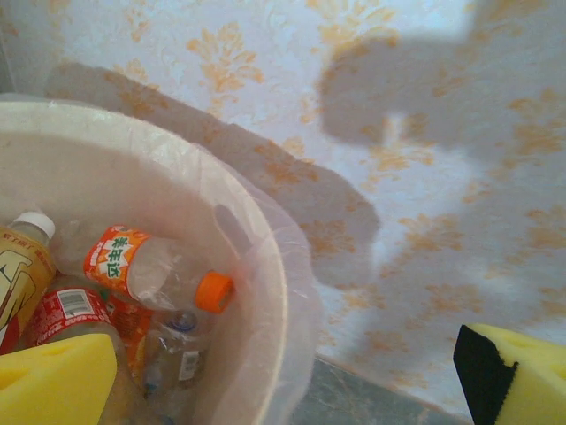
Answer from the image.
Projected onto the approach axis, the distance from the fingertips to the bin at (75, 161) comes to 183 mm.
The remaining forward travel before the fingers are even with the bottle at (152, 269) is 154 mm.
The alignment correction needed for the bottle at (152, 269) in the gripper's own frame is 102 mm left and 85 mm down.
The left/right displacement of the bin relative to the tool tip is 159 mm left.
